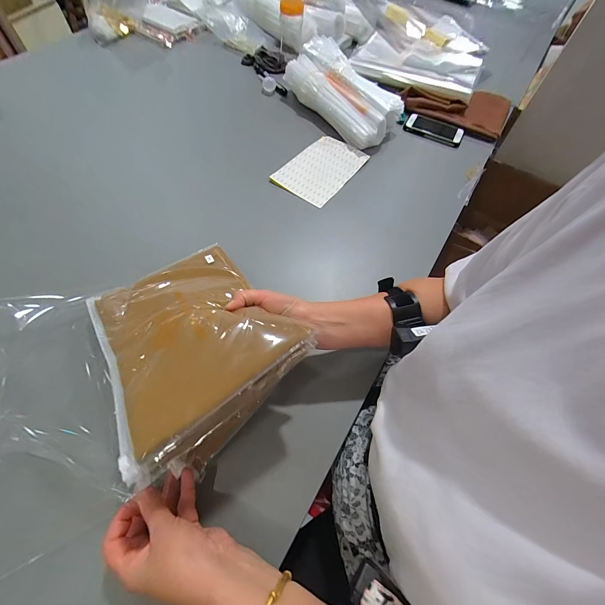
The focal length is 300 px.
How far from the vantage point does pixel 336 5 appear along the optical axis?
2.563 ft

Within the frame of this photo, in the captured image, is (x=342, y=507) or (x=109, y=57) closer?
(x=342, y=507)

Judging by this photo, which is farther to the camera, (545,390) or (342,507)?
(342,507)

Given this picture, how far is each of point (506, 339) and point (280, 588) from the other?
0.273 metres

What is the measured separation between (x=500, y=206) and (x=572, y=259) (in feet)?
3.492

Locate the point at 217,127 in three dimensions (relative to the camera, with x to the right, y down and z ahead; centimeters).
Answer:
(-22.4, -46.4, 78.8)

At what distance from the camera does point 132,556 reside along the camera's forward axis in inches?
10.77

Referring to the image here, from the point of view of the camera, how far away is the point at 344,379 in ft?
1.410

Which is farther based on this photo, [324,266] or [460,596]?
[324,266]

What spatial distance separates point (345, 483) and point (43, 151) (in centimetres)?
101.8

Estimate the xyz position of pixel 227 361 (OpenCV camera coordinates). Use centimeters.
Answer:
(-7.9, 6.1, 31.1)

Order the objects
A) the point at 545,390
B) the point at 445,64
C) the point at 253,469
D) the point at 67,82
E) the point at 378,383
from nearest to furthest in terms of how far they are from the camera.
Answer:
the point at 545,390, the point at 253,469, the point at 378,383, the point at 67,82, the point at 445,64

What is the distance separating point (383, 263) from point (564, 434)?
32.15 inches

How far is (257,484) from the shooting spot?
0.361m

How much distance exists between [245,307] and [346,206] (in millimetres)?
518

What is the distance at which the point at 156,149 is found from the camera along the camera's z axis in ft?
2.687

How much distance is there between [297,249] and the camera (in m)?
0.965

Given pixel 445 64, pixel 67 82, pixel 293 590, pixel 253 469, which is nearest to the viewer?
pixel 293 590

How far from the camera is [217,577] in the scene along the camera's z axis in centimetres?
24.7

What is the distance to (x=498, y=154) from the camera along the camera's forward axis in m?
0.845

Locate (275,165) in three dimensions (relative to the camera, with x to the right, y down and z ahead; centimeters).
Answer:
(-7.4, -37.6, 81.3)

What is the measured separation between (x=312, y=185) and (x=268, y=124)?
0.272 m

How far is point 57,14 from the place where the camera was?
5.008 ft
